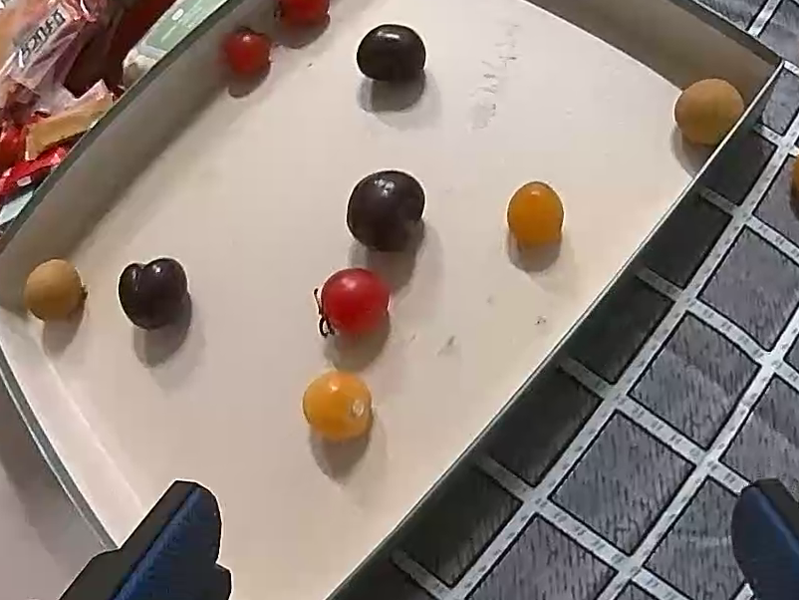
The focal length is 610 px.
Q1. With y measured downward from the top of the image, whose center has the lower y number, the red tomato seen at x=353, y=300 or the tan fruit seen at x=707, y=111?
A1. The tan fruit

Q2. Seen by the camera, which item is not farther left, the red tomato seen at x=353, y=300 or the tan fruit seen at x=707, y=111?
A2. The tan fruit

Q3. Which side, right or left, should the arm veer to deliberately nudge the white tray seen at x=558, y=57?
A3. Right

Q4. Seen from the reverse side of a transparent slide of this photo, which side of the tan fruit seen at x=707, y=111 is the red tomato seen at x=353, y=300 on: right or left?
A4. Right

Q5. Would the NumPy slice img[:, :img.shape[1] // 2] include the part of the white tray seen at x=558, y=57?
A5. No

